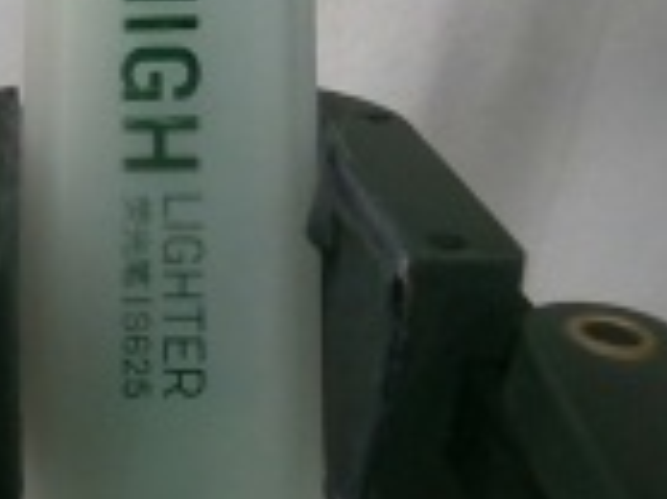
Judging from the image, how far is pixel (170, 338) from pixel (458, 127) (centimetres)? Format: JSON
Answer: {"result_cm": 13.7}
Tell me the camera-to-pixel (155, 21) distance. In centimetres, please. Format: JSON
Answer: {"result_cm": 7.8}
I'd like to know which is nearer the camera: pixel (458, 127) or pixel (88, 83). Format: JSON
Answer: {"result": "pixel (88, 83)"}
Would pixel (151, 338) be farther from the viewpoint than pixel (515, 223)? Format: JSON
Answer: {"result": false}
